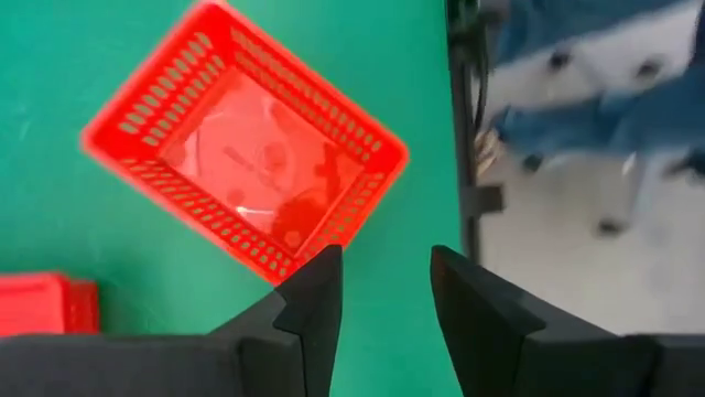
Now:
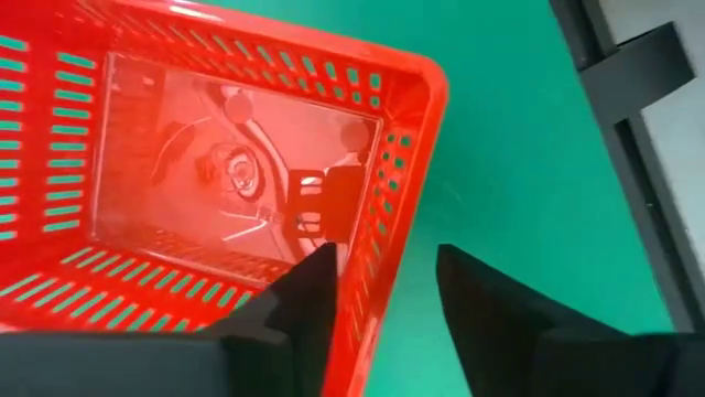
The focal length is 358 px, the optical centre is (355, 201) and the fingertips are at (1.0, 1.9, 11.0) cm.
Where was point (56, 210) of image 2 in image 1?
[155, 130]
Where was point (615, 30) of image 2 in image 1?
[480, 176]
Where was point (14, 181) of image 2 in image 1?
[161, 106]
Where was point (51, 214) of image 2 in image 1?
[151, 132]
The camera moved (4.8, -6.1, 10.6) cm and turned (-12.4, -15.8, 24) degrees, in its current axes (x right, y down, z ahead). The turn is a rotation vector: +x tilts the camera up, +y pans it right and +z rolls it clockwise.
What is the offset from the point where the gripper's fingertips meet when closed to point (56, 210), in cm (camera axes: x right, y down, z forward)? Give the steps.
Match in image 1: (155, 130)
Lens distortion: small
Corrected for the turn = (155, 130) rotated by (12.4, 15.8, -24) degrees = (237, 124)
Shift in x = 237 - 56 = 181 px
Pixels from centre = 237 - 355 = -118 px
Depth = (focal length · move right - pixels from centre · move ahead) / shift = (358 · 4.8 - (-118) · 10.6) / 181 = (1718.4 - (-1250.8)) / 181 = 2969.2 / 181 = 16.4 cm
Right of the camera ≈ -13.9 cm
Down from the camera ≈ 0.4 cm
From the fingertips = (right, down, depth) - fingertips = (-13.9, 0.4, 16.4) - (1.0, 1.9, 11.0) = (-14.9, -1.5, 5.4) cm
Is that point where the fingertips would close? no
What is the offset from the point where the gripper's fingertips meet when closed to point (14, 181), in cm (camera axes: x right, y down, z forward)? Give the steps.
Match in image 1: (161, 106)
Lens distortion: small
Corrected for the turn = (161, 106) rotated by (12.4, 15.8, -24) degrees = (231, 101)
Shift in x = 231 - 14 = 217 px
Pixels from centre = 231 - 355 = -124 px
Depth = (focal length · move right - pixels from centre · move ahead) / shift = (358 · 4.8 - (-124) · 10.6) / 217 = (1718.4 - (-1314.4)) / 217 = 3032.8 / 217 = 14.0 cm
Right of the camera ≈ -13.5 cm
Down from the camera ≈ -0.8 cm
From the fingertips = (right, down, depth) - fingertips = (-13.5, -0.8, 14.0) - (1.0, 1.9, 11.0) = (-14.5, -2.7, 3.0) cm
Is that point where the fingertips would close? no
